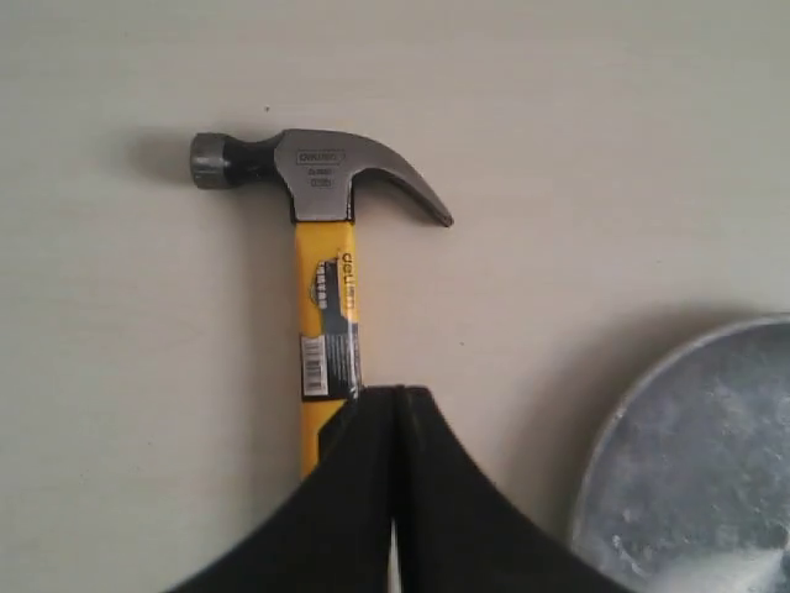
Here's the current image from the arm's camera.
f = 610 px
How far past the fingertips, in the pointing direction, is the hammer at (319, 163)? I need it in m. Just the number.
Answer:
0.144
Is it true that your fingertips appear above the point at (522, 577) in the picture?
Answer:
yes
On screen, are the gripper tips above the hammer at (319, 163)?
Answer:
no
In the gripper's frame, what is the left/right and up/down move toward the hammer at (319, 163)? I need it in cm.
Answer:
left: 3.1 and up: 2.6
